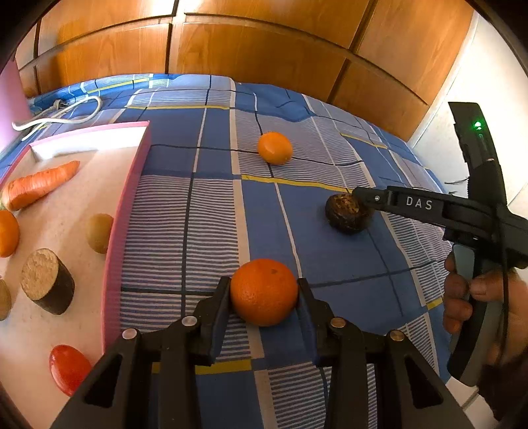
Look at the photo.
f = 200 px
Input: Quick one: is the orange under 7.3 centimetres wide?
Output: Yep
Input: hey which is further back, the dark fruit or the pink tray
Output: The dark fruit
